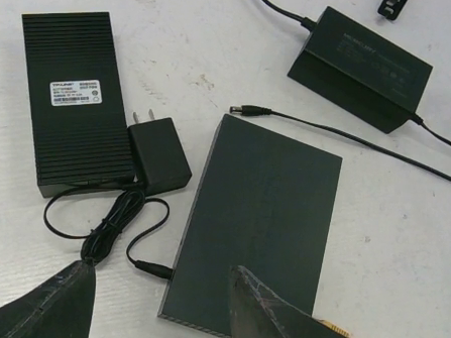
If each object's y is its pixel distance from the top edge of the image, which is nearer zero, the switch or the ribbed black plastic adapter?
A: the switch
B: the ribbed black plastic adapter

B

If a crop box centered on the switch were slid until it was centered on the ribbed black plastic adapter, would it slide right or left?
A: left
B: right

A

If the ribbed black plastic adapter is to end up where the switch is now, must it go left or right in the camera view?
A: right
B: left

A

